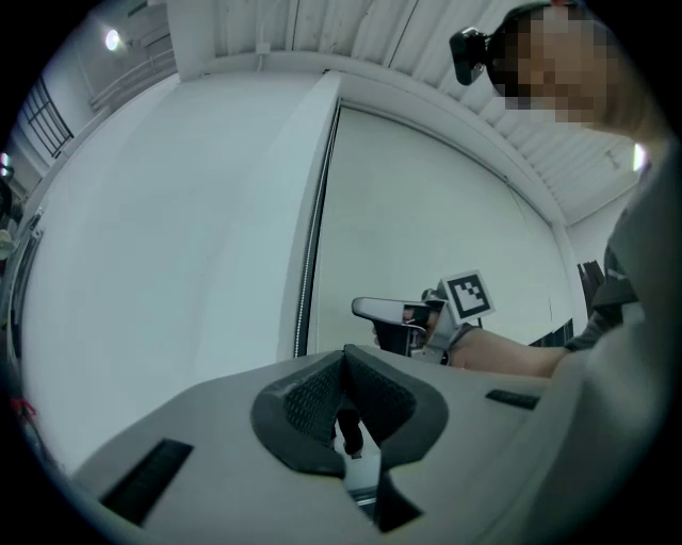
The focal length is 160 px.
Question: farther from camera: point (373,356) than point (311,130)? Return a boolean.
Answer: False

Question: farther from camera: point (418,196) than point (266,178)? Return a boolean.
Answer: True

Question: farther from camera: point (408,352) than point (336,131)? Return a boolean.
Answer: False

Question: In this picture, how far from the camera is point (222,330) in mm?
Answer: 139 mm

